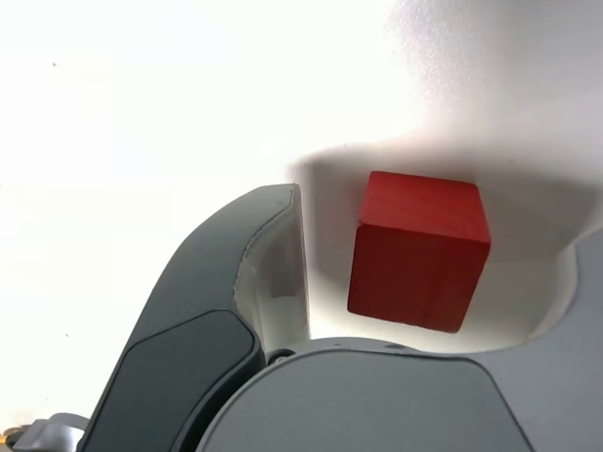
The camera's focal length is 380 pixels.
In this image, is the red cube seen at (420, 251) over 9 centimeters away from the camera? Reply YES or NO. YES
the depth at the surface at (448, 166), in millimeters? 141 millimeters
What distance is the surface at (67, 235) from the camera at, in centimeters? 21.9 centimeters
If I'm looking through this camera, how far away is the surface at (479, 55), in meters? 0.120 meters
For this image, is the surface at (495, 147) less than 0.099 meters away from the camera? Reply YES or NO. NO
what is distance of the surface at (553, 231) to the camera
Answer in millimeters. 145 millimeters
